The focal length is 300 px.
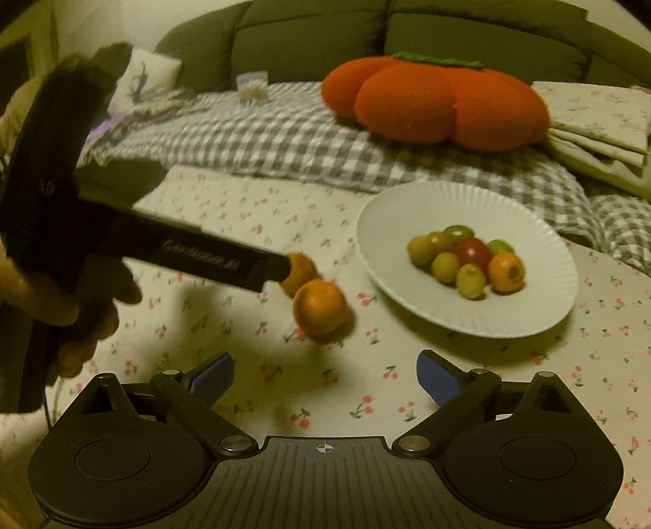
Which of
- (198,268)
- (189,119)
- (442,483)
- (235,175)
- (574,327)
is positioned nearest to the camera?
(442,483)

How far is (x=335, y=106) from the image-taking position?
1.261ft

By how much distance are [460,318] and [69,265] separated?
0.232 metres

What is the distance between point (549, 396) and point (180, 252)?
0.516 ft

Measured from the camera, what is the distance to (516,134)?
11.37 inches

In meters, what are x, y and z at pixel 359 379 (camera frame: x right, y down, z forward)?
(0.023, 0.068, 0.204)

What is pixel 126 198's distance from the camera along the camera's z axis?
697 millimetres

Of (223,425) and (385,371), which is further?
(385,371)

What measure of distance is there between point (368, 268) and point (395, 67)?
0.305 metres

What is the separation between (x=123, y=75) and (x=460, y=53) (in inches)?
54.48

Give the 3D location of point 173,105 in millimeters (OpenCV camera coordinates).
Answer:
(-506, -586, 788)

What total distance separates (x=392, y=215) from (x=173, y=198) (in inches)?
13.44

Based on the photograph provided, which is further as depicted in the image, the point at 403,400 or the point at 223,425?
the point at 403,400

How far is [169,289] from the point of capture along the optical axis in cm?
28.1

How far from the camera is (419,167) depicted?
0.352m

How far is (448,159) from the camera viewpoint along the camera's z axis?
0.349m

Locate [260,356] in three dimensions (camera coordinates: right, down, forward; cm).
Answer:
(-5.0, 5.6, 22.1)

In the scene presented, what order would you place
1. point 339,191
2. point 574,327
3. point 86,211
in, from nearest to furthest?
point 86,211 → point 574,327 → point 339,191

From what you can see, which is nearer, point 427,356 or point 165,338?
point 427,356

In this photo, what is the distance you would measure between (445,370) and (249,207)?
0.338 meters

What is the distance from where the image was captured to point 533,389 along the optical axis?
70 mm

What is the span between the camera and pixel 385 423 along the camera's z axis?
0.179 meters

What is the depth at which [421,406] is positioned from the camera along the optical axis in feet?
0.602
